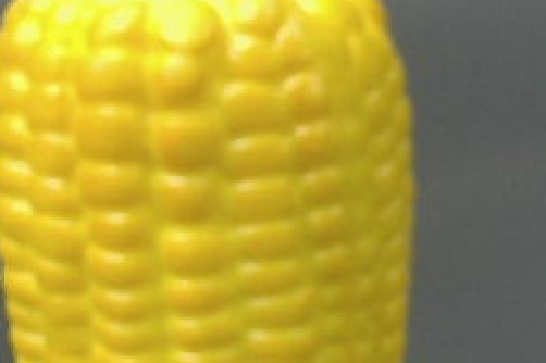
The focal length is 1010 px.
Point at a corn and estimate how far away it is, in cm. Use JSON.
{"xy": [199, 124], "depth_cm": 9.0}
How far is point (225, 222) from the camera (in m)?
0.09
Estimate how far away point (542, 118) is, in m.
0.28
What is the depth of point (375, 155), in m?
0.10
